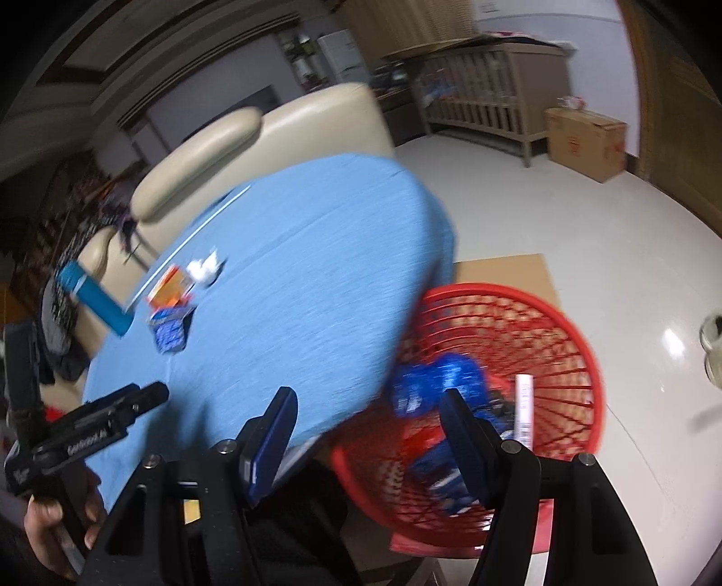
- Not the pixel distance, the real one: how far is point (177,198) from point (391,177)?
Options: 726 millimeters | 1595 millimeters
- 726 millimeters
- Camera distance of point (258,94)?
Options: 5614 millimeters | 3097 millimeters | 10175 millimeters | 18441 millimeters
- 3097 millimeters
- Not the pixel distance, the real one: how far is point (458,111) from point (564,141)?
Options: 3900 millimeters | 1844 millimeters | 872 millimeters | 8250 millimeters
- 872 millimeters
